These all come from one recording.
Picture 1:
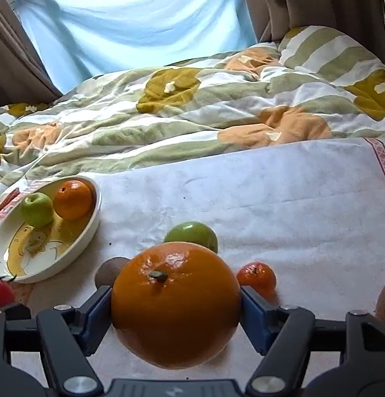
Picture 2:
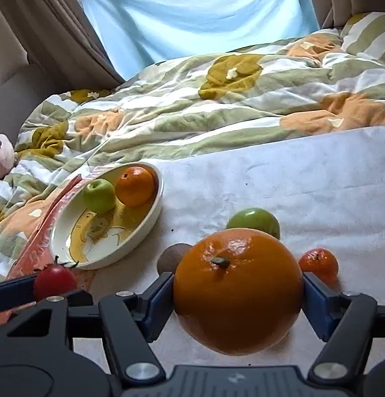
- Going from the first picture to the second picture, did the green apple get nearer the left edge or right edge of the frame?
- Right edge.
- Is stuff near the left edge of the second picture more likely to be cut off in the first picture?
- Yes.
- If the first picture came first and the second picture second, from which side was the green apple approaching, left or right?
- Left.
